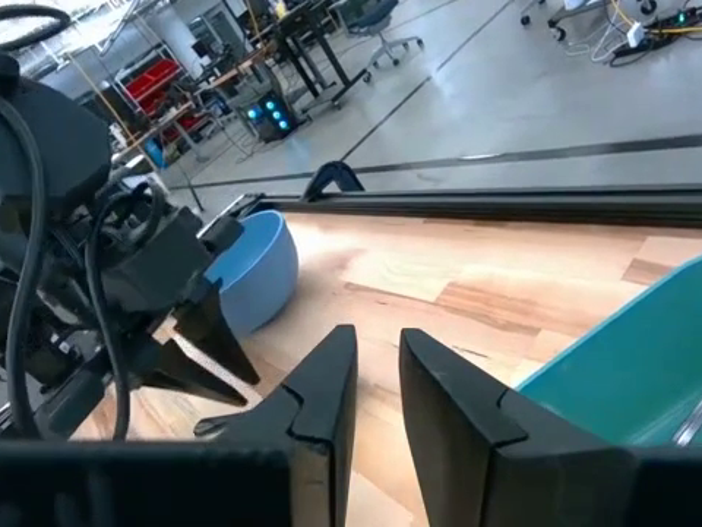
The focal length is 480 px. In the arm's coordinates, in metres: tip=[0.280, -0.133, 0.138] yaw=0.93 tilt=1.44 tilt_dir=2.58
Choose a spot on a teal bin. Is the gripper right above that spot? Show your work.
Teal bin: at (625, 382)
Going straight down, the gripper lands: below the picture
Offset right in the picture ~ 0.057 m
Offset up in the picture ~ 0.062 m
Picture right, in the arm's axes = (cos(yaw), sin(yaw)) = (cos(0.93), sin(0.93)) = (0.598, 0.802)
Picture up, in the arm's axes = (-sin(yaw), cos(yaw)) = (-0.802, 0.598)
Move = offset right * picture right + offset up * picture up = 0.057 * (0.598, 0.802) + 0.062 * (-0.802, 0.598) = (-0.016, 0.083) m
Target = tip + move = (0.280, -0.133) + (-0.016, 0.083) = (0.264, -0.050) m
Distance to move = sqrt((-0.016)**2 + 0.083**2) = 0.085 m
Lined up (within 0.02 m)? 0.085 >= 0.02, so no
